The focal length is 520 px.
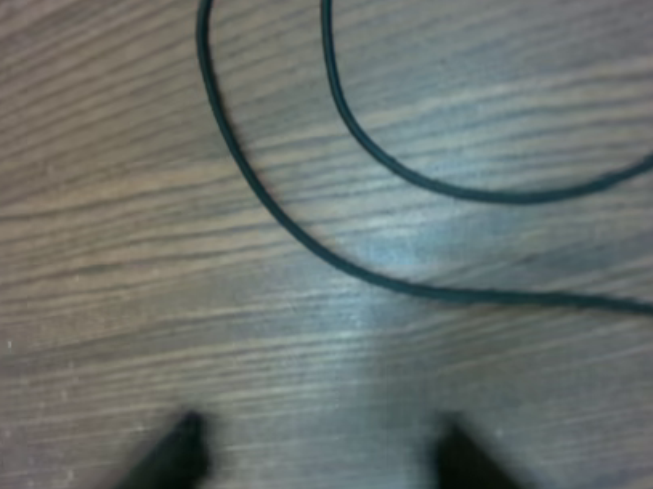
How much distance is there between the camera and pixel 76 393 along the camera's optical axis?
0.807 ft

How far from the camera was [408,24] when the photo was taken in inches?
8.86

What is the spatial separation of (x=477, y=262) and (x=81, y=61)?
21.1 cm

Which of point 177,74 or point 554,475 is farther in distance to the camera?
point 177,74

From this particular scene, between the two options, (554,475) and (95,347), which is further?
(95,347)

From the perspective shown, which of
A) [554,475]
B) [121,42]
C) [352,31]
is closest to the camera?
[554,475]

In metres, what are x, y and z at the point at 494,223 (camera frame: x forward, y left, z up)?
(0.214, -0.070, 0.009)

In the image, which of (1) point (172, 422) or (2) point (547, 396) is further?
(1) point (172, 422)

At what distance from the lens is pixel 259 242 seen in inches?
9.17

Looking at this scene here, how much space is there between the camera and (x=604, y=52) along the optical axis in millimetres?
209

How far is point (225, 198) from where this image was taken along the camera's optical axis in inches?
9.33

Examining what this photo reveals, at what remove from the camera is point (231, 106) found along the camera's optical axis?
0.239m

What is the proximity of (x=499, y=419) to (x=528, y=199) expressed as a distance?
90 millimetres

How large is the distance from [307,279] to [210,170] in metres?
0.067

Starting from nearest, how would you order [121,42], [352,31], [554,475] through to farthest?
[554,475]
[352,31]
[121,42]

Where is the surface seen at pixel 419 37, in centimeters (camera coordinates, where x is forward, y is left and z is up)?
(22.4, -4.0, 8.9)

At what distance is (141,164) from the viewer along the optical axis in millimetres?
246

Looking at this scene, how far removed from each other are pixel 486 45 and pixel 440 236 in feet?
0.272

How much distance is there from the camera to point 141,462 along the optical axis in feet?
0.781

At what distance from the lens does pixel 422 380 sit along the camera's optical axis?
0.216 metres

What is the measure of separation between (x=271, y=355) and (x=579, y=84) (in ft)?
0.564

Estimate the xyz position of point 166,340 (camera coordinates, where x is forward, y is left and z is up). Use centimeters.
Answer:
(23.9, 7.3, -4.4)

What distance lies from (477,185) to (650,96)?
0.076 metres
